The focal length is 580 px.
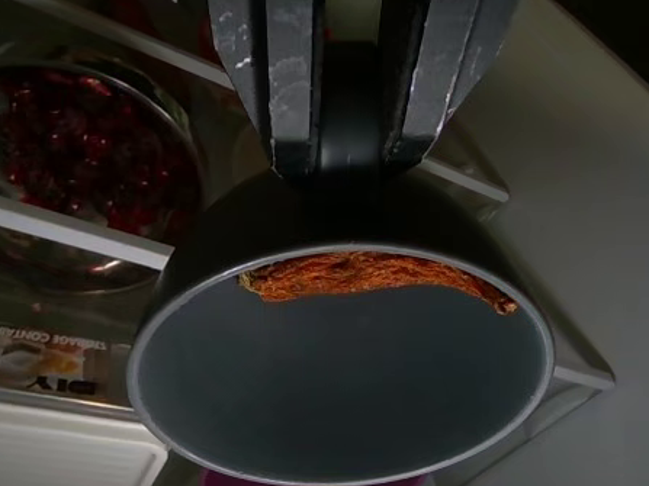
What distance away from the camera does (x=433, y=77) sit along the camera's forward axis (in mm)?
75

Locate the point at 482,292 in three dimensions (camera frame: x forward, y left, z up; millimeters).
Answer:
(129, -35, -11)

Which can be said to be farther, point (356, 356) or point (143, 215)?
point (143, 215)

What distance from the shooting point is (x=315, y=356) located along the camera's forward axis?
188 millimetres

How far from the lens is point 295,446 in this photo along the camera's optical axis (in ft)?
0.57

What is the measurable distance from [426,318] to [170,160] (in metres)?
0.27

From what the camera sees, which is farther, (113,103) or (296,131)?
(113,103)

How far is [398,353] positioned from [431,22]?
12.8cm

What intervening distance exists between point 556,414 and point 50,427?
30.5 centimetres

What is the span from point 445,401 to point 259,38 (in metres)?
0.13

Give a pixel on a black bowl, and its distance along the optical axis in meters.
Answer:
(341,364), 0.187 meters

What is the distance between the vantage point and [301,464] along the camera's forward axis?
6.66 inches

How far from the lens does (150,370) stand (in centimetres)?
13.4

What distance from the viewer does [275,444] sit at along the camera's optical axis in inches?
6.72

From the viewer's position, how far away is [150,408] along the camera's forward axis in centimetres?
13.6

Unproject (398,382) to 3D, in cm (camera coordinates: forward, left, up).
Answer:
(17.9, -2.3, -4.3)

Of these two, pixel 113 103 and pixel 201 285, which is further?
pixel 113 103

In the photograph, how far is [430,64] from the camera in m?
0.07
